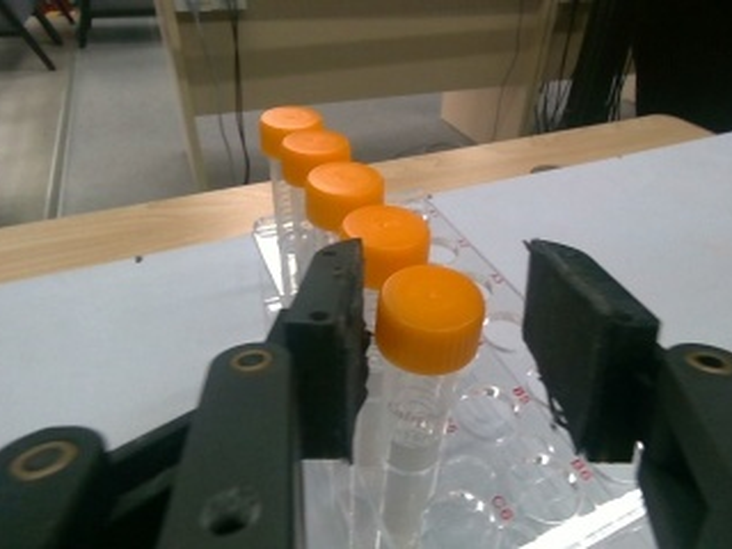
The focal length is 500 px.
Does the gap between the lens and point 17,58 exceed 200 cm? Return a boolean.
True

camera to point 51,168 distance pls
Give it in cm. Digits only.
187

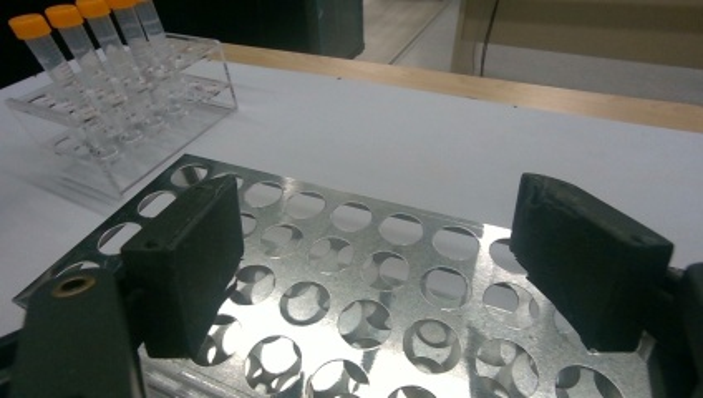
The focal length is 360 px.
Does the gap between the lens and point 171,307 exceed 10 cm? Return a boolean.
False

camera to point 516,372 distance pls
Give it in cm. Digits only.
11

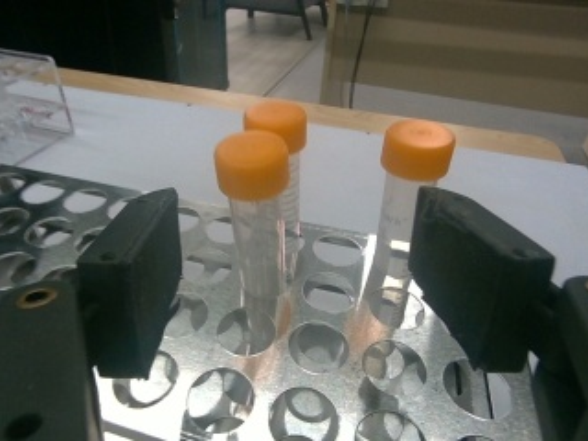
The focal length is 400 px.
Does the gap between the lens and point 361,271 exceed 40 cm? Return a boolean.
False

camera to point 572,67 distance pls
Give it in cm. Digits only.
130

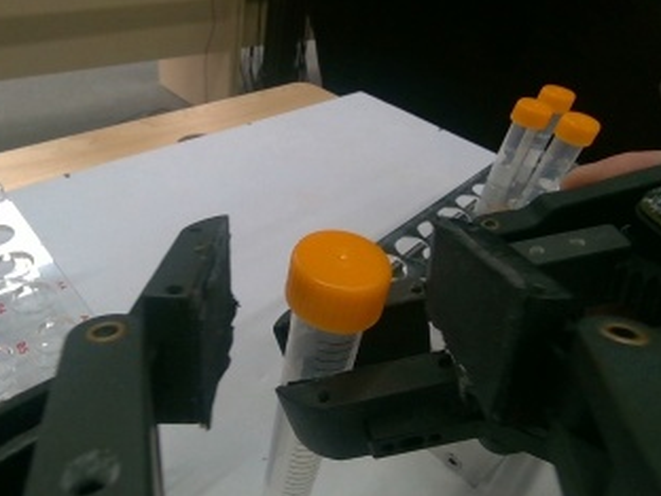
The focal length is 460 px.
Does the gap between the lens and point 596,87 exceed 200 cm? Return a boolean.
False

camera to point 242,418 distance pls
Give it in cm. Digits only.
23

